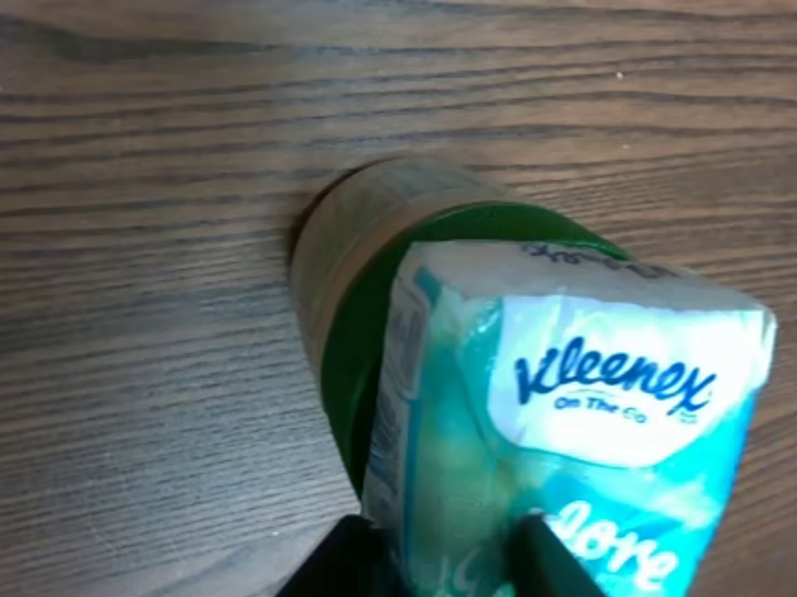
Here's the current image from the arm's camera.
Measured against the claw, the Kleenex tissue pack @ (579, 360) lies right.
